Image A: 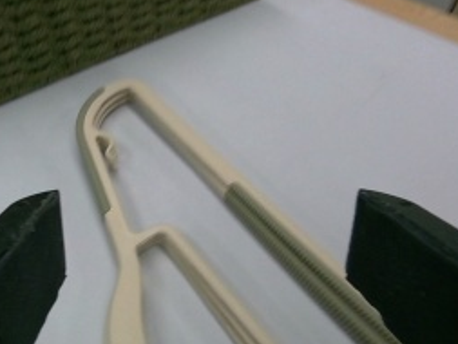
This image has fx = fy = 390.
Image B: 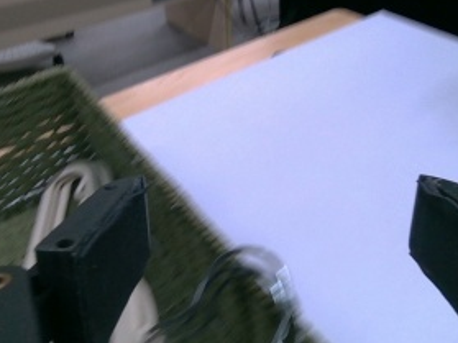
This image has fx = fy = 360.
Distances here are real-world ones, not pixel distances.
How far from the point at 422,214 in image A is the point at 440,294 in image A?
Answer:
0.019 meters
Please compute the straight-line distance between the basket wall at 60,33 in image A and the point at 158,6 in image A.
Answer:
0.097 meters
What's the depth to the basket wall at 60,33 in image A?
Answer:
0.306 meters
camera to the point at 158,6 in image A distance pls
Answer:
0.359 meters
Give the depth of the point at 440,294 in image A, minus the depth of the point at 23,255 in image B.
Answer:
-0.232 meters
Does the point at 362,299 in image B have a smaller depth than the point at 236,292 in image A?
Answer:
nope
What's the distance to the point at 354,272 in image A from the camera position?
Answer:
0.106 meters
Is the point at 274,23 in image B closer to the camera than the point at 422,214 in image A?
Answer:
nope
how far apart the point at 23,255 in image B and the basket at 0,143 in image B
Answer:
0.097 meters
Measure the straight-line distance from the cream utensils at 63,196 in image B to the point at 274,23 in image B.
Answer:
1.888 meters
